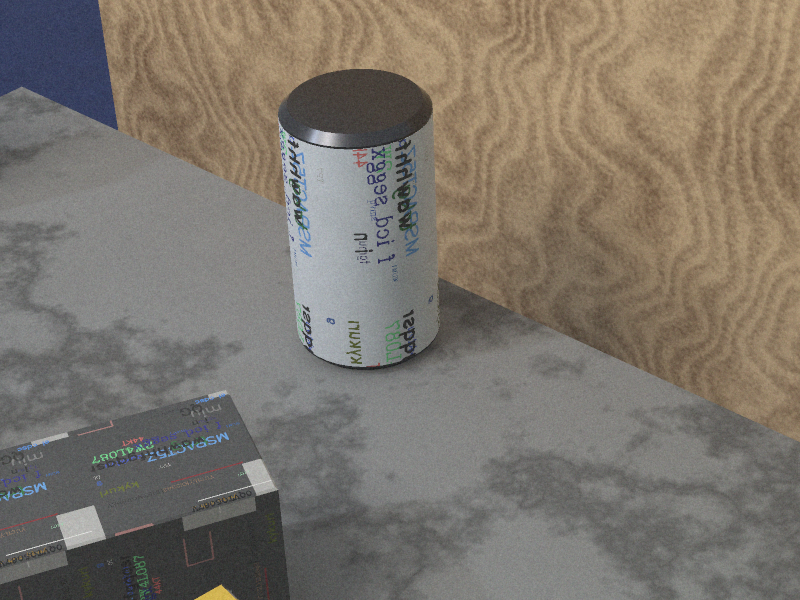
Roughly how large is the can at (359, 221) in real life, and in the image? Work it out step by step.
Real size ≈ 13.3 cm
Edges: (353, 69), (365, 369)
Size in the image = √((365 - 353)² + (369 - 69)²) = 300 px
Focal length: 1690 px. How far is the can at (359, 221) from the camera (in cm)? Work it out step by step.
Distance from the camera = focal length · real size / size in the image = 1690 · 13.3 / 300 = 74.9 cm
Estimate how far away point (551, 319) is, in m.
0.895
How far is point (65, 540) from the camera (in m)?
0.572
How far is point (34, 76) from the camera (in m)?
2.914
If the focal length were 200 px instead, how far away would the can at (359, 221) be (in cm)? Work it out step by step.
Distance from the camera = focal length · real size / size in the image = 200 · 13.3 / 300 = 8.9 cm
